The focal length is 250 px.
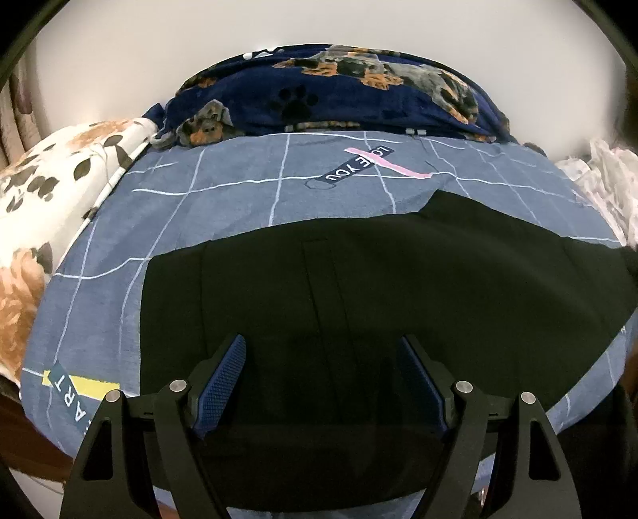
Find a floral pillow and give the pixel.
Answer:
(47, 191)

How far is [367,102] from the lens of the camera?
334 mm

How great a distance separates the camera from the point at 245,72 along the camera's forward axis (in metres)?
0.331

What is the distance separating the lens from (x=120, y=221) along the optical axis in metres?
0.224

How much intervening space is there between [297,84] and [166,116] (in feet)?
1.019

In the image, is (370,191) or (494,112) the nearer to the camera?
(370,191)

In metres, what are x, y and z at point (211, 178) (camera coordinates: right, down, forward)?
(-0.138, -0.118, 0.277)

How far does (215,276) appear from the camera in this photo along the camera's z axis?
0.137 meters

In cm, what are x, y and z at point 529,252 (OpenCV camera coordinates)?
(21.7, -1.9, 18.5)

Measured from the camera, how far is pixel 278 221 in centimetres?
22.5

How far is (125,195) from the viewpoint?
277mm

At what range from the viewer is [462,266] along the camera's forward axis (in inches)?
6.22

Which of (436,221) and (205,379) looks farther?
(436,221)

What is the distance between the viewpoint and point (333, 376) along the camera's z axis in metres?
0.116

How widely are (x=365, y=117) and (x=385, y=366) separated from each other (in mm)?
385

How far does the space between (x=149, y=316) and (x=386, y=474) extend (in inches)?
5.97

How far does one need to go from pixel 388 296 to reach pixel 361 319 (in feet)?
0.075

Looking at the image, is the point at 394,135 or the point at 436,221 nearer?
the point at 436,221

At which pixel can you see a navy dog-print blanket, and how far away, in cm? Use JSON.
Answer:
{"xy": [339, 99], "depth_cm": 33.0}

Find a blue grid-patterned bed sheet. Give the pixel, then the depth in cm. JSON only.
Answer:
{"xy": [239, 199], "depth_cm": 24.8}
